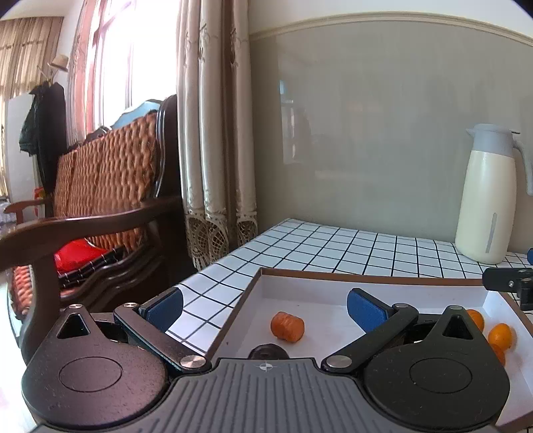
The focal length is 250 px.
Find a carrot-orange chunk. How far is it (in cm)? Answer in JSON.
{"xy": [287, 326], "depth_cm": 23.4}
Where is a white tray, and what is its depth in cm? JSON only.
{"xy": [333, 283], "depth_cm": 28.6}
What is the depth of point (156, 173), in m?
0.688
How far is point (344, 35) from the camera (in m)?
0.459
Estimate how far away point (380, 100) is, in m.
0.475
